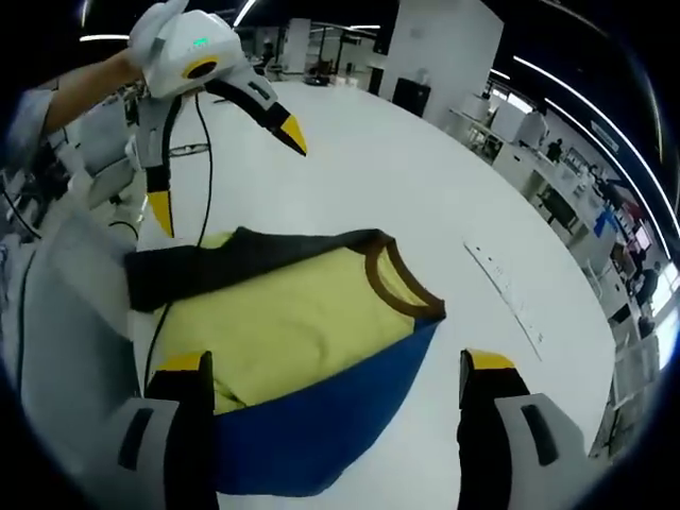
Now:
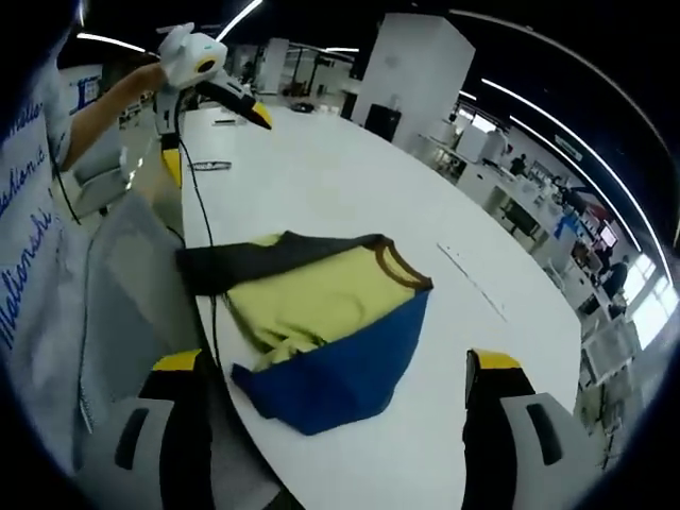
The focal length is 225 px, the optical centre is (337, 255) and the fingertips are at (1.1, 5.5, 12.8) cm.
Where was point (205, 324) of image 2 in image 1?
[137, 352]
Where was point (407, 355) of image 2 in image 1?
[385, 418]
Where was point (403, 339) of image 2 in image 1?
[380, 399]
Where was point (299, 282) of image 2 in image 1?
[243, 302]
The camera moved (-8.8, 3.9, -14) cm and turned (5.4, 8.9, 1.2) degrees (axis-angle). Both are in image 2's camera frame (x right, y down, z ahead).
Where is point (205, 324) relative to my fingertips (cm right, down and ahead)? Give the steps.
Match in image 1: (137, 352)
Lens distortion: too large to triangulate
Depth ≈ 27.1 cm
Right of the camera ≈ -18.7 cm
Down from the camera ≈ 9.9 cm
From the fingertips = (right, down, depth) - fingertips = (-18.7, 9.9, 27.1) - (1.1, 5.5, 12.8) = (-19.8, 4.4, 14.3) cm
If I closed now, would that point be between the fingertips? no
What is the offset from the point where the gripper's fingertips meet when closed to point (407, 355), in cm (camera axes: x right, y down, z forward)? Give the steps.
Match in image 1: (385, 418)
Lens distortion: too large to triangulate
Depth ≈ 30.1 cm
Right of the camera ≈ 10.5 cm
Down from the camera ≈ 15.0 cm
From the fingertips = (right, down, depth) - fingertips = (10.5, 15.0, 30.1) - (1.1, 5.5, 12.8) = (9.4, 9.5, 17.3) cm
If I closed now, would that point be between the fingertips? no
